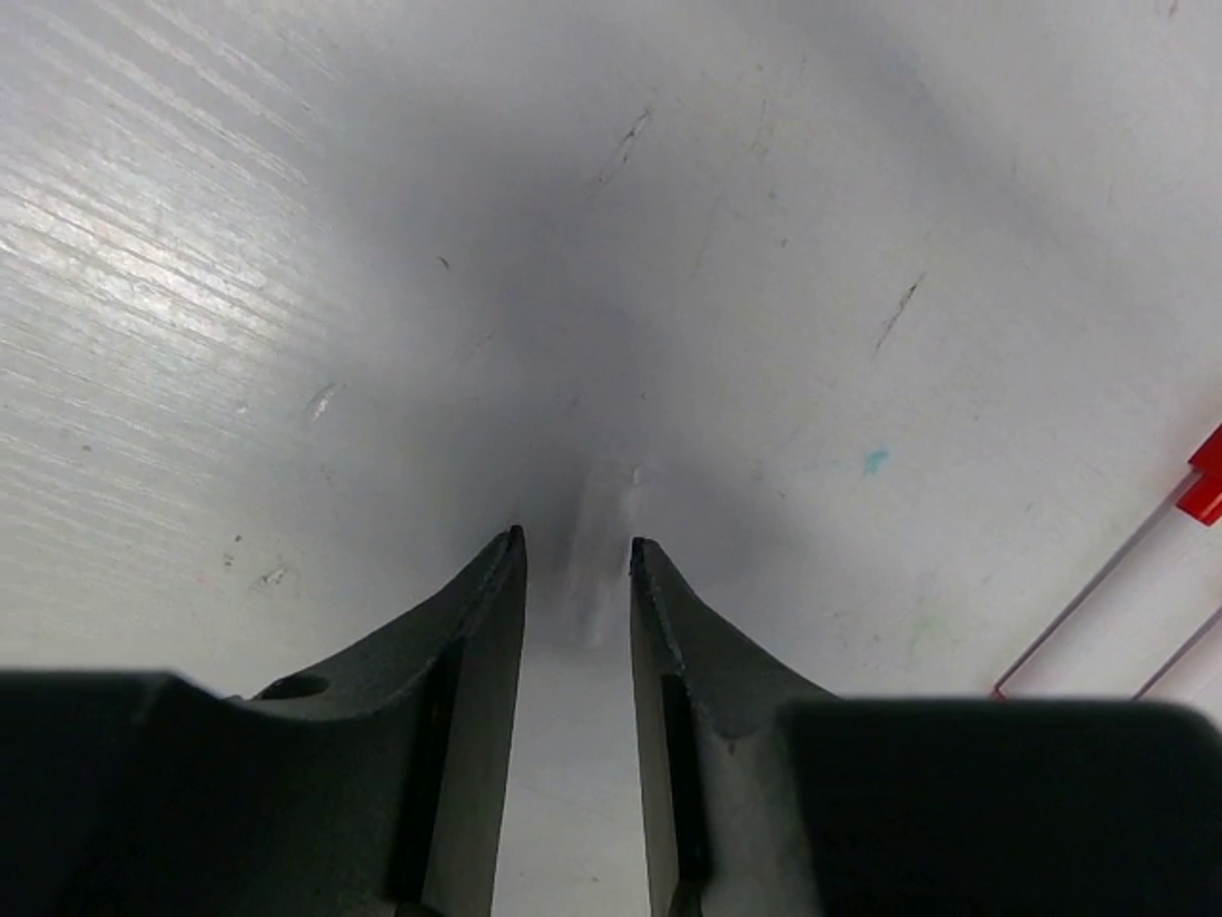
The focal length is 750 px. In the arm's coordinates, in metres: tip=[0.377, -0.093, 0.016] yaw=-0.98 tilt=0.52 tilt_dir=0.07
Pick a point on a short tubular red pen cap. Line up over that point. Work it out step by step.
Short tubular red pen cap: at (1203, 501)
Spot straight below the gripper: (572, 538)
Gap right in the picture: about 0.159 m
Gap up in the picture: about -0.008 m (measured in the arm's xy plane; from this camera angle, the point appears above the landing spot)
Picture right, in the arm's axes = (cos(yaw), sin(yaw)) = (cos(-0.98), sin(-0.98)) = (0.557, -0.830)
Picture up, in the arm's axes = (-sin(yaw), cos(yaw)) = (0.830, 0.557)
Move = gap right * picture right + gap up * picture up = 0.159 * (0.557, -0.830) + (-0.008) * (0.830, 0.557) = (0.082, -0.136) m
Target = tip + move = (0.377, -0.093) + (0.082, -0.136) = (0.459, -0.229) m
Length of the move = sqrt(0.082^2 + (-0.136)^2) = 0.159 m
Lined up before moving (within 0.02 m)? 0.159 >= 0.02, so no
